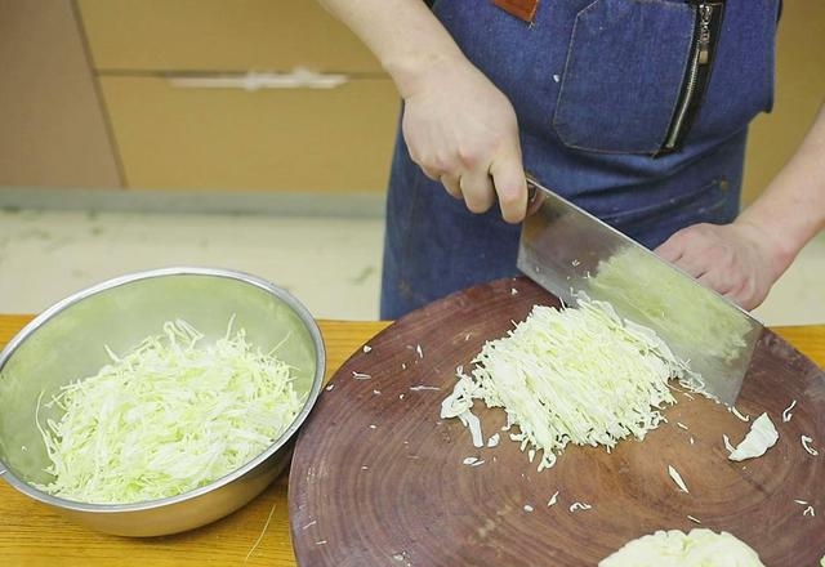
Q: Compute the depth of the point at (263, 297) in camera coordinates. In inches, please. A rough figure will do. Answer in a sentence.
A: From the lens, the point at (263, 297) is about 39 inches away.
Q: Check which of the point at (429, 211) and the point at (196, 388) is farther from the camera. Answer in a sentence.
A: As for the point at (429, 211) and the point at (196, 388), the farther away is the point at (429, 211).
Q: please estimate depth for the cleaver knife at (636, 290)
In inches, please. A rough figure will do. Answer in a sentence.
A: The camera is separated from the cleaver knife at (636, 290) by 38 inches.
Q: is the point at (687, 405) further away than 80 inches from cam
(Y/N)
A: N
